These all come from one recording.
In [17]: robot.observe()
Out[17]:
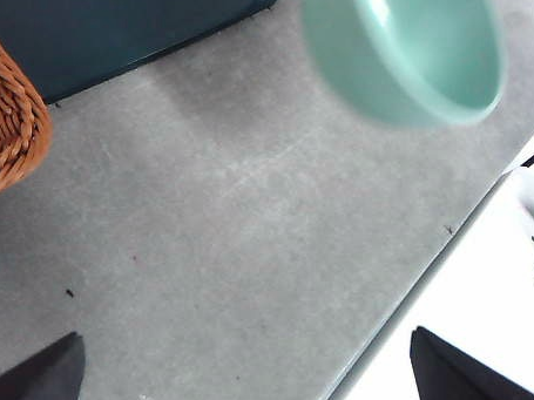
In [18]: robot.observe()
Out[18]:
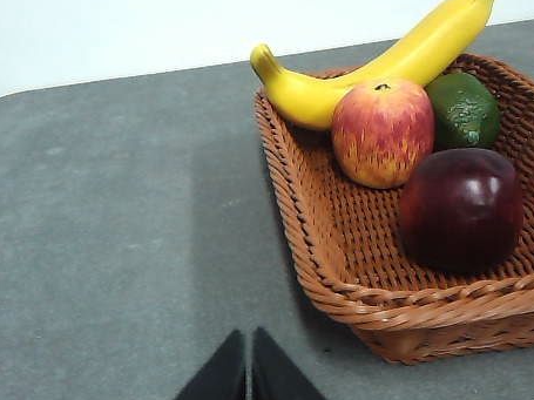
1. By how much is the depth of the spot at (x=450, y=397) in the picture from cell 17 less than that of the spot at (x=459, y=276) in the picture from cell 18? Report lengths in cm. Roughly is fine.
19 cm.
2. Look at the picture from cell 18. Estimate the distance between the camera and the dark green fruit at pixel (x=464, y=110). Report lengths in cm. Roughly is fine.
Approx. 37 cm.
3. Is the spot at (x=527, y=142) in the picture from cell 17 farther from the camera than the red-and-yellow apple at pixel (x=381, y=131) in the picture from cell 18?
Yep.
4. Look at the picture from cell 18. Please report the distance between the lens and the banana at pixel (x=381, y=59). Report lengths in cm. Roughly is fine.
Approx. 42 cm.
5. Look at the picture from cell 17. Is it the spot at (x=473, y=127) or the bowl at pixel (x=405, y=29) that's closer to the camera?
The bowl at pixel (x=405, y=29).
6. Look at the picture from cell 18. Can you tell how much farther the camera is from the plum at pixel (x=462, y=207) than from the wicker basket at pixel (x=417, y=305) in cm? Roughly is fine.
Approx. 6 cm.
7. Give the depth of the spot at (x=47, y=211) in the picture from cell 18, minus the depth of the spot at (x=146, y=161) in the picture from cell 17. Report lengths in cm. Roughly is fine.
6 cm.
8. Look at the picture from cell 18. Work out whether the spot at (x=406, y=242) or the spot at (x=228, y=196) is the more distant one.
The spot at (x=228, y=196).
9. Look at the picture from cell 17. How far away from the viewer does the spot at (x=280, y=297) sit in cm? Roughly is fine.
Approx. 36 cm.
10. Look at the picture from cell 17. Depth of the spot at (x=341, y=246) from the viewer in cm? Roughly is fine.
Approx. 40 cm.
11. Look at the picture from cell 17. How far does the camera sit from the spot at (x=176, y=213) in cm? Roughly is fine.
Approx. 35 cm.
